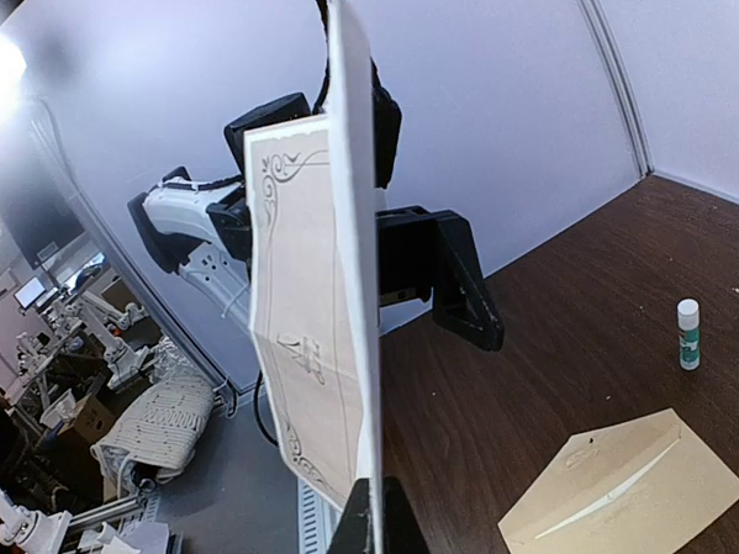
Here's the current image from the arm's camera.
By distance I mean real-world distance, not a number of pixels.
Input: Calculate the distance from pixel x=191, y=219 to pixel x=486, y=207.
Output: 53.3 centimetres.
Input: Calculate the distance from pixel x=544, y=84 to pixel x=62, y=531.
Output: 136.7 centimetres.
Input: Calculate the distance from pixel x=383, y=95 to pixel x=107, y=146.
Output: 64.4 centimetres.
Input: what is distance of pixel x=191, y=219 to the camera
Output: 41.4 centimetres.
